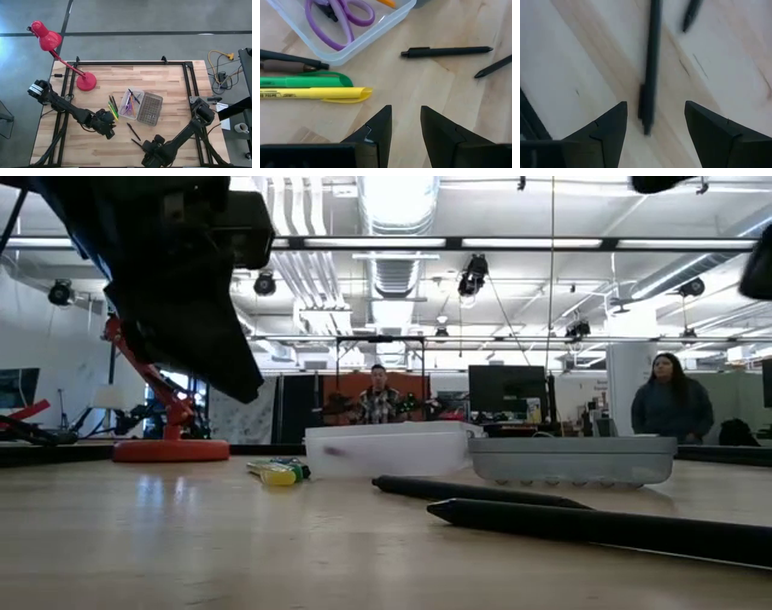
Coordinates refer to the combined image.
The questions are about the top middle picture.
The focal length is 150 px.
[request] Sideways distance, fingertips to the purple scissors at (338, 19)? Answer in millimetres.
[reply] Roughly 74mm left for the purple scissors at (338, 19).
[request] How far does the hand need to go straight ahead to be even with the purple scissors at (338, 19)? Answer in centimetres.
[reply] Around 9cm forward.
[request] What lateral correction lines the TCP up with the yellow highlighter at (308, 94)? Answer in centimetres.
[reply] About 9cm left.
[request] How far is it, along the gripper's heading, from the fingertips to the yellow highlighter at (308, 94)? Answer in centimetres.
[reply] Approximately 4cm.
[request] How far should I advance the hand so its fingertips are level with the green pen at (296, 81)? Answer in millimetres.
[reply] Approx. 44mm.
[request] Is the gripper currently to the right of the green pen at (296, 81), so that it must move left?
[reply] Yes
